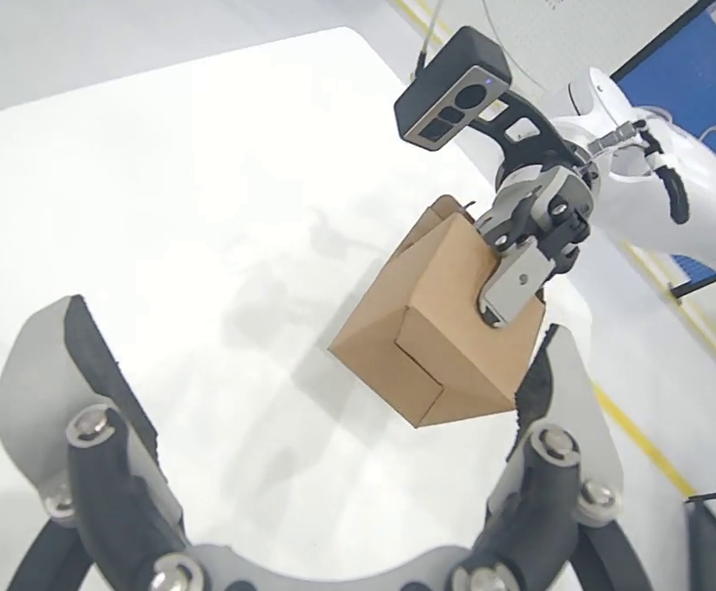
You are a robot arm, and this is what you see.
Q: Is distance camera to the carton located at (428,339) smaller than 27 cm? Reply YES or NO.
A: YES.
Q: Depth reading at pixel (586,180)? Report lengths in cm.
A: Around 29.5 cm.
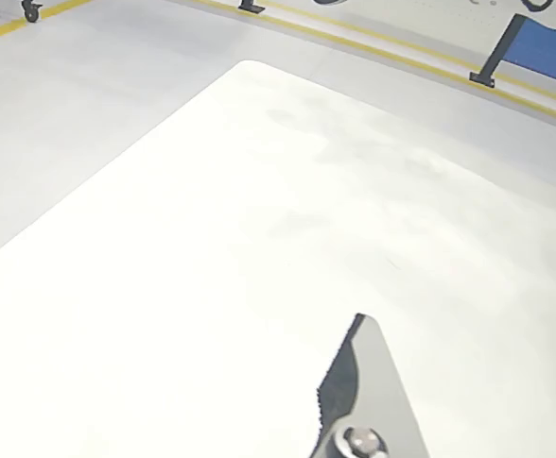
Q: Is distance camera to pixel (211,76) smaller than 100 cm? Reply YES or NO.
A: NO.
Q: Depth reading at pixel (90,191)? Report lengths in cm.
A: Around 41.9 cm.
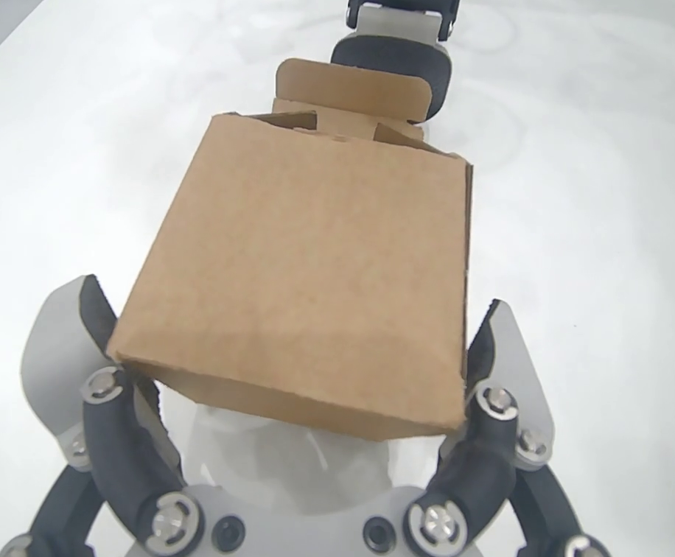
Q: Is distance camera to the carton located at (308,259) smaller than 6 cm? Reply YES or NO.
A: NO.
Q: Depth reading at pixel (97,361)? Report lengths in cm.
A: Around 8.0 cm.
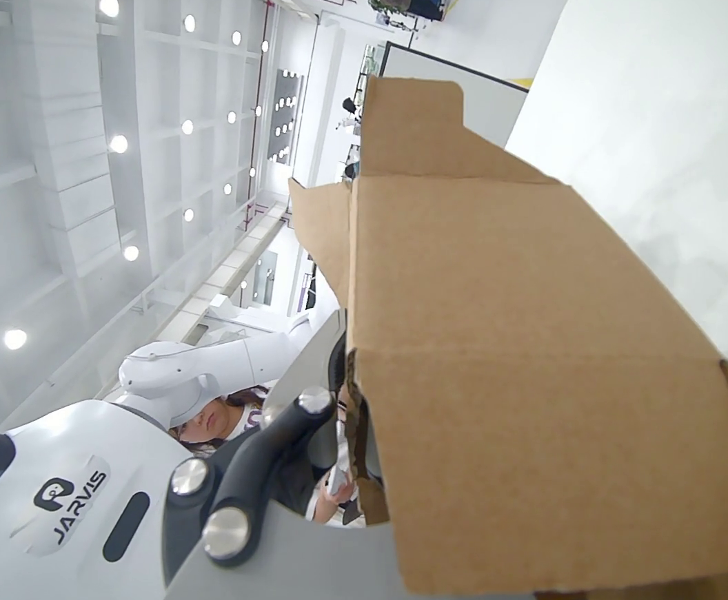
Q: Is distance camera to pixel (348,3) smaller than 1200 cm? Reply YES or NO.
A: YES.
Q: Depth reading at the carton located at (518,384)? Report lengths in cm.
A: Around 5.9 cm.
